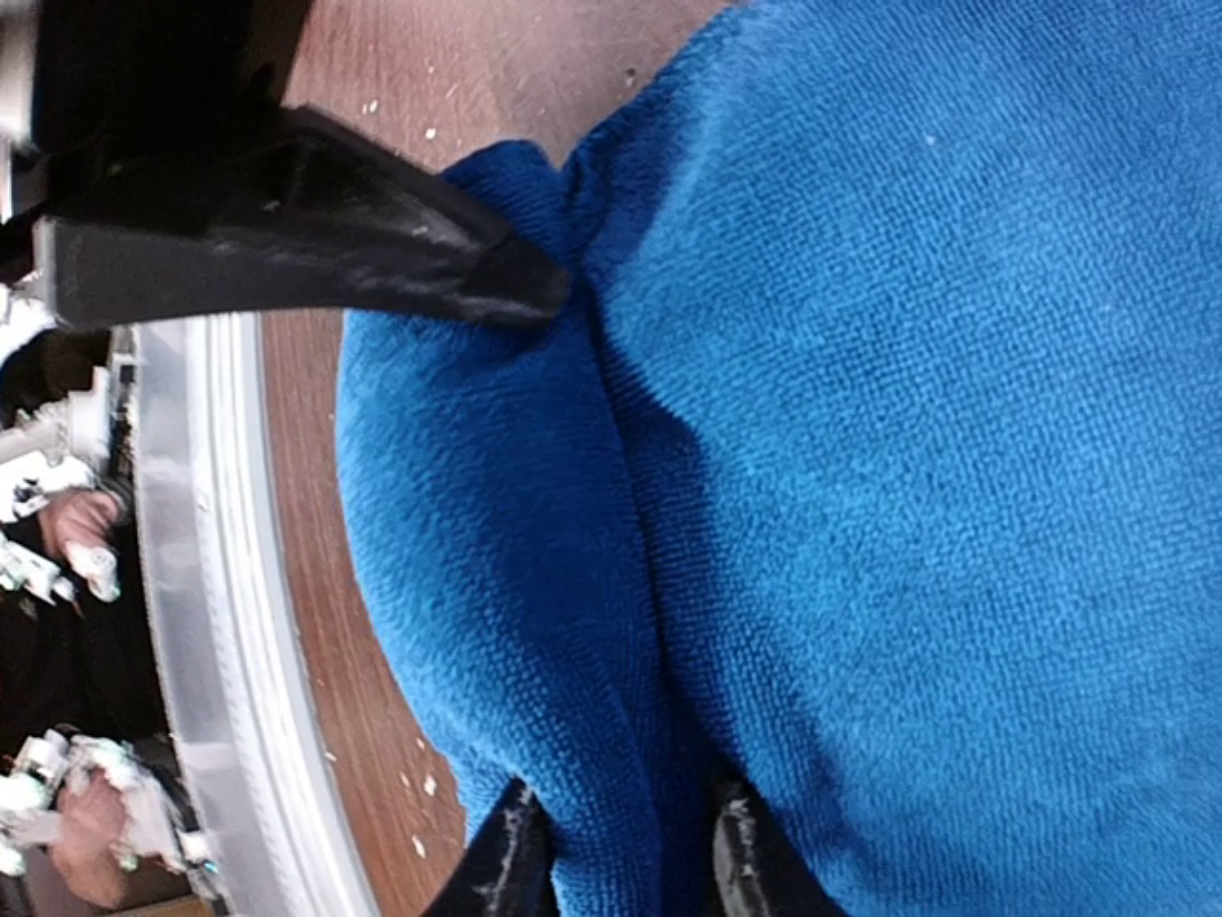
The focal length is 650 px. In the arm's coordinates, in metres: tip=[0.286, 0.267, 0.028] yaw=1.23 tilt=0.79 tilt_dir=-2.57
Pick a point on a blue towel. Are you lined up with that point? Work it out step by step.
Blue towel: pixel (837, 505)
Spot straight below the gripper: (630, 801)
Error right in the picture: about 0.031 m
Error up in the picture: about 0.047 m
Picture right, in the arm's axes = (cos(yaw), sin(yaw)) = (cos(1.23), sin(1.23)) = (0.334, 0.942)
Picture up, in the arm's axes = (-sin(yaw), cos(yaw)) = (-0.942, 0.334)
Move = error right * picture right + error up * picture up = 0.031 * (0.334, 0.942) + 0.047 * (-0.942, 0.334) = (-0.034, 0.045) m
New position = tip + move = (0.286, 0.267) + (-0.034, 0.045) = (0.252, 0.312) m
Length of the move = sqrt((-0.034)^2 + 0.045^2) = 0.056 m
Lined up (within 0.02 m)? 0.056 >= 0.02, so no
